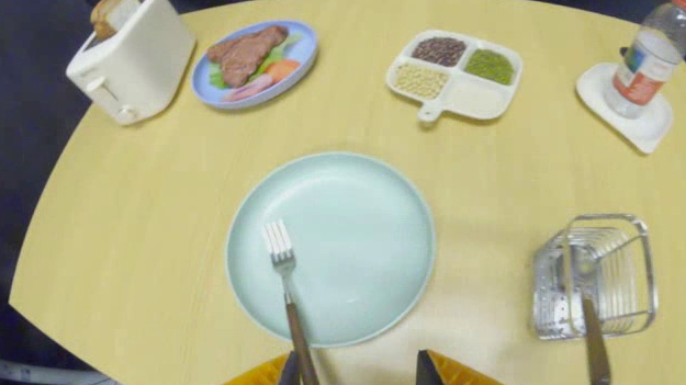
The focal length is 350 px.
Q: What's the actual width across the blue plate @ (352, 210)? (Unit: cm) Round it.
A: roughly 20 cm
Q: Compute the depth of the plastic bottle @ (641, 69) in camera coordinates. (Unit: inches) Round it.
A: roughly 11 in
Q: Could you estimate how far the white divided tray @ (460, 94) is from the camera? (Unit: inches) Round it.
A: roughly 16 in
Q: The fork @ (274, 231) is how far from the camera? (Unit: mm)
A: roughly 349 mm
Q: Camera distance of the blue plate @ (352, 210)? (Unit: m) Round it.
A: roughly 0.35 m
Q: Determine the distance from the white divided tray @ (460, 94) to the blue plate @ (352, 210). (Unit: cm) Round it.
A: roughly 21 cm
